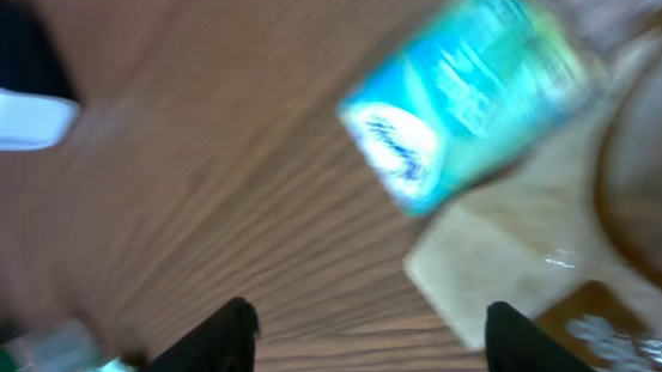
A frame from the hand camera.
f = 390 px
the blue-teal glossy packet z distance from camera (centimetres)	11.5
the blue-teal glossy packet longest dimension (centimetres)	7.6
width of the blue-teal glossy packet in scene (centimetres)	5.0
